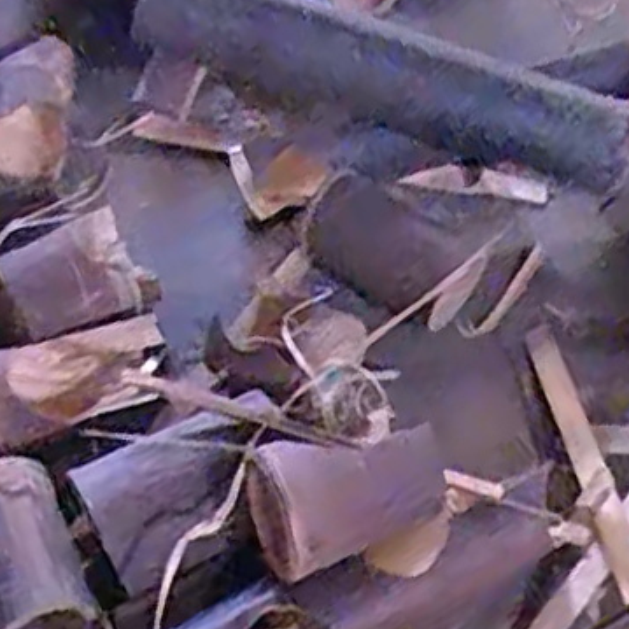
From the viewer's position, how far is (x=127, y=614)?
2.125ft

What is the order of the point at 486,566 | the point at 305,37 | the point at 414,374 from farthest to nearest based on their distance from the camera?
the point at 305,37 → the point at 414,374 → the point at 486,566

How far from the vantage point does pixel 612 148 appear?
81.6 centimetres

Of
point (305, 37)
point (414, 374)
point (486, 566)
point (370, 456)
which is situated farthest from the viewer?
point (305, 37)

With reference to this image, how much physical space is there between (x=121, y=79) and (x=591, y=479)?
481mm

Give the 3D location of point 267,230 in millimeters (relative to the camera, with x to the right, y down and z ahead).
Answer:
(-37, -66, 861)

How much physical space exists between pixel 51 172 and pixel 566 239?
41.7cm

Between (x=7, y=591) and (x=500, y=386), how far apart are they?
0.346 m

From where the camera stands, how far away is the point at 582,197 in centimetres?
84.6

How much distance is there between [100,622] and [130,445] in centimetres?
10.3

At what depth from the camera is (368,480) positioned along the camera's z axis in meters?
0.594

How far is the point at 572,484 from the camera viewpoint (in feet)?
2.244

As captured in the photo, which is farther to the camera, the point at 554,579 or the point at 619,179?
the point at 619,179

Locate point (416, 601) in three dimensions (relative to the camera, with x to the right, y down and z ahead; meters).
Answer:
(0.059, 0.166, 0.636)

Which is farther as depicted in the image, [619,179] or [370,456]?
[619,179]

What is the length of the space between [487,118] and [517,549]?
0.349 m

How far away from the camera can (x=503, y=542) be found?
656 mm

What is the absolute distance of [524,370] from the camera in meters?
0.778

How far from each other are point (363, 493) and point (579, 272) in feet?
1.048

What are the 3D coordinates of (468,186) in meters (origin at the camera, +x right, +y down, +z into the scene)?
(0.125, -0.103, 0.881)

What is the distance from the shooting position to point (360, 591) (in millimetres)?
625

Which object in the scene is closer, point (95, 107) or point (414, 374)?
point (414, 374)

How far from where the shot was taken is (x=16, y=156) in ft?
2.904
